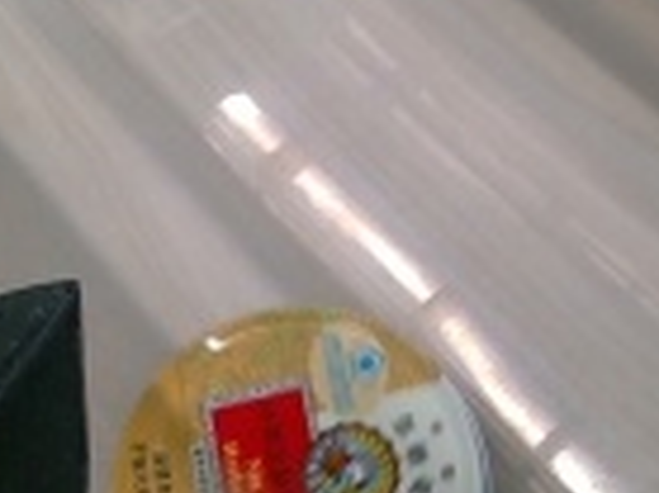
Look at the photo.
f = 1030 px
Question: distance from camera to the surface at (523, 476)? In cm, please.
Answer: ~21.6 cm

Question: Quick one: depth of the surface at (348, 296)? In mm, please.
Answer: ~237 mm

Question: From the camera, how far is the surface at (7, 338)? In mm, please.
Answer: ~85 mm

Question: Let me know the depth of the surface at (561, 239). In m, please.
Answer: ~0.243 m

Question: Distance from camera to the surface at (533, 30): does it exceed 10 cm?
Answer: Yep

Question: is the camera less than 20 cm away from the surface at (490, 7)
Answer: Nope

